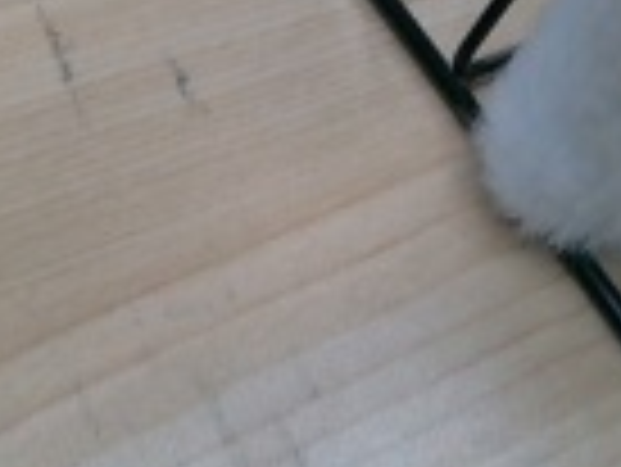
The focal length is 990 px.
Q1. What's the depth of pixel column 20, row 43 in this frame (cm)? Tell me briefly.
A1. Along the camera's viewing axis, pixel column 20, row 43 is 20.2 centimetres out.

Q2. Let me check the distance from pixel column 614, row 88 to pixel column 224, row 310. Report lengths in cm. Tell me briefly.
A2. The 3D distance between pixel column 614, row 88 and pixel column 224, row 310 comes to 7.5 centimetres.

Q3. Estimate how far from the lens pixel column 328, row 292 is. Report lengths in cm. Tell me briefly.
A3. Pixel column 328, row 292 sits 17.7 centimetres from the camera.

